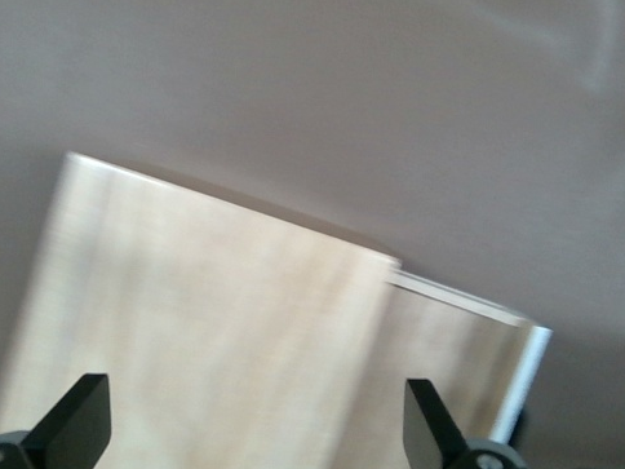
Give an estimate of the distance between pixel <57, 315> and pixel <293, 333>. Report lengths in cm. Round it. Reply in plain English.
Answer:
Pixel <57, 315> and pixel <293, 333> sit about 18 cm from each other.
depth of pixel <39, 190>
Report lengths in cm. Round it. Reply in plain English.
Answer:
The depth of pixel <39, 190> is 58 cm.
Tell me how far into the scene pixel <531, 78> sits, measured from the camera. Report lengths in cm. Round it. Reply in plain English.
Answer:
The z-distance from the camera to pixel <531, 78> is 58 cm.
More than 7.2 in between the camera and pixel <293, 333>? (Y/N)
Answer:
Y.
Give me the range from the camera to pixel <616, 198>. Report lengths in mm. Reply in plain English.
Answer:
The camera is separated from pixel <616, 198> by 595 mm.
